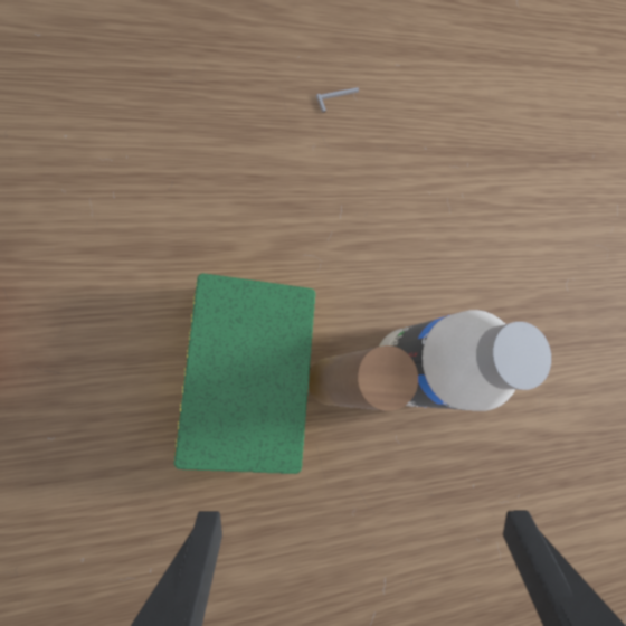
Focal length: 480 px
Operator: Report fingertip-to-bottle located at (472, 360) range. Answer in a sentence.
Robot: The straight-line distance between the gripper tips and the bottle located at (472, 360) is 118 mm.
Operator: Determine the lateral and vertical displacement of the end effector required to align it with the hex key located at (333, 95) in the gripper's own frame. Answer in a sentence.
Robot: Relative to where the gripper currently aims, the hex key located at (333, 95) lies 1 mm to the left and 116 mm up.
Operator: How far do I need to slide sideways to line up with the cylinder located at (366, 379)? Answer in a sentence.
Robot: Laterally, the cylinder located at (366, 379) lies away from the gripper tips by 10 mm to the right.
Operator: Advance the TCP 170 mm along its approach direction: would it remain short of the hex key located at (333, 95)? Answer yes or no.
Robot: Yes
